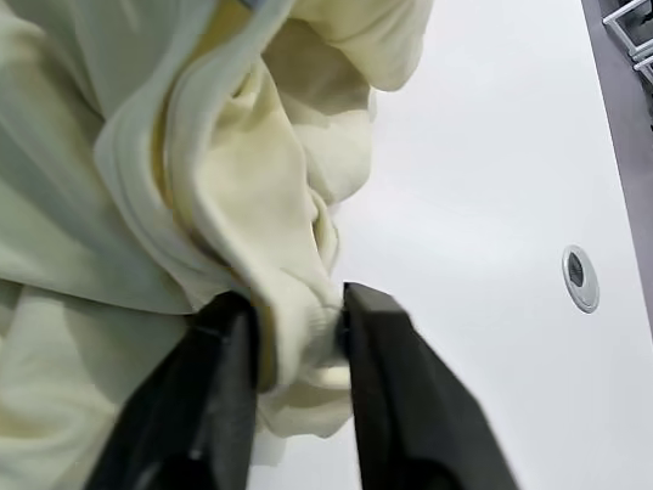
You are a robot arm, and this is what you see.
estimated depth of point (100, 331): 103 mm
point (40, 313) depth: 98 mm
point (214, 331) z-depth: 68 mm
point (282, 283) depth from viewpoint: 84 mm
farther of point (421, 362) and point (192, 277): point (192, 277)
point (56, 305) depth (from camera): 100 mm
